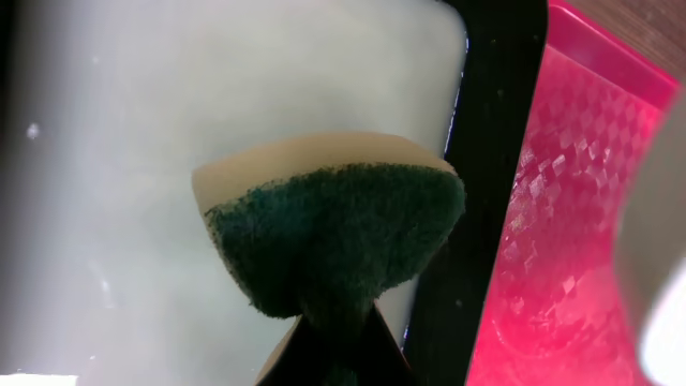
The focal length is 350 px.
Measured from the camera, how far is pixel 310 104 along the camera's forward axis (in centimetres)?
14.5

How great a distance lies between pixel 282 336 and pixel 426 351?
0.233 ft

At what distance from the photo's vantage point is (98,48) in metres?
0.111

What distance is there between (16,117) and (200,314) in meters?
0.089

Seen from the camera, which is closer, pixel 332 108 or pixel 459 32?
pixel 332 108

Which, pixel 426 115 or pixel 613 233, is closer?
pixel 426 115

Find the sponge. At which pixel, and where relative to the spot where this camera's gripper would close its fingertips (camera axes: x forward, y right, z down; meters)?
[333,241], offset (-0.022, -0.001, -0.024)

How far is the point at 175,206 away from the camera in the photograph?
0.128 meters

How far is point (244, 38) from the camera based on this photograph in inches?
5.12

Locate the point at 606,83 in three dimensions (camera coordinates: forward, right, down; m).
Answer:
(0.234, 0.179, -0.076)

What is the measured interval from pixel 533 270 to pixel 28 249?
259 millimetres

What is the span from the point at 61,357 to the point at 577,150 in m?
0.291

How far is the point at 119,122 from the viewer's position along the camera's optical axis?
11.7cm

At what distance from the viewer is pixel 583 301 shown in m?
0.264

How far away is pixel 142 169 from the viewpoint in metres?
0.122

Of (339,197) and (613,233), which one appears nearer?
(339,197)

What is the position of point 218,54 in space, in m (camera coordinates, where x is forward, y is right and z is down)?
(0.127, -0.046, -0.051)

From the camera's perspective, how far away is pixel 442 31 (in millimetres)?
167
